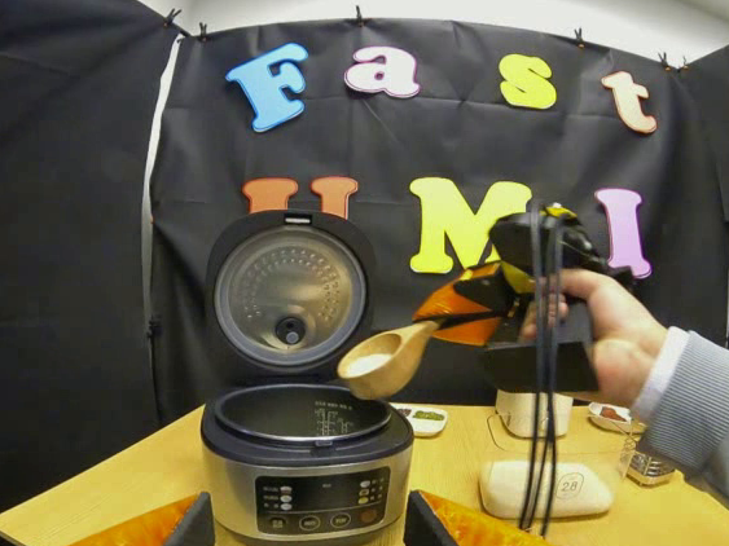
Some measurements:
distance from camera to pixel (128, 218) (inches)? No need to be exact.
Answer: About 39 in
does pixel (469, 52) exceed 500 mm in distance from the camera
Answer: Yes
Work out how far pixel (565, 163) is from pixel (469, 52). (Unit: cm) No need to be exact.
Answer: About 47 cm
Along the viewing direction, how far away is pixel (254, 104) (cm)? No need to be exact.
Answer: About 109 cm
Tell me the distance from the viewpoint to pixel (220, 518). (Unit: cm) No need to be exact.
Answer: About 32 cm
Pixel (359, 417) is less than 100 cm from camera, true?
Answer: Yes
